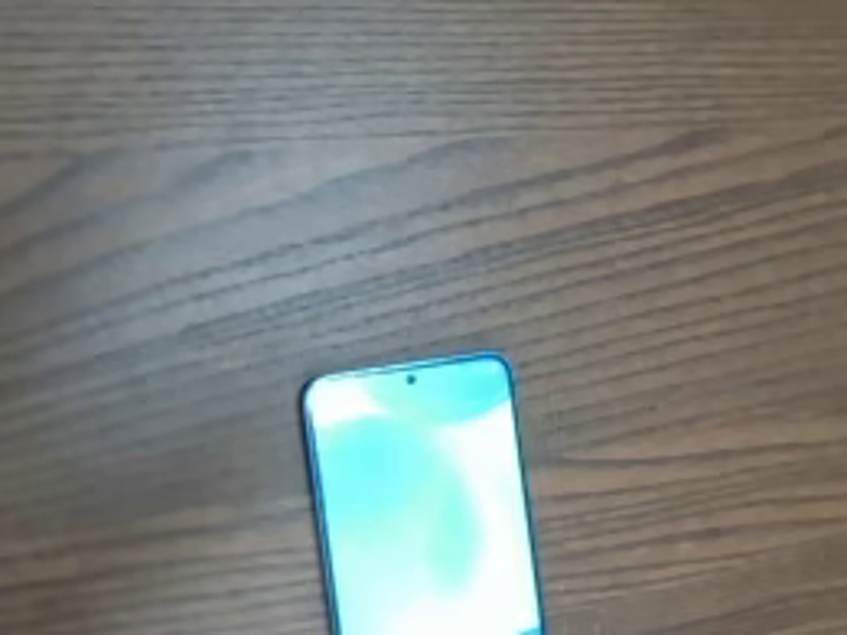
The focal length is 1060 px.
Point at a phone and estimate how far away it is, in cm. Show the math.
Position in the image: (415, 424)
Edges: (329, 606), (535, 578)
Size in pixels = √((535 - 329)² + (606 - 578)²) = 208 px
Physical size ≈ 7.4 cm
Depth = focal length · physical size / size in pixels = 1060 · 7.4 / 208 = 37.7 cm
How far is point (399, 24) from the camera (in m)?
0.38
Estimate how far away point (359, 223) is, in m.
0.37
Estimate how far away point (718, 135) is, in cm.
42.7
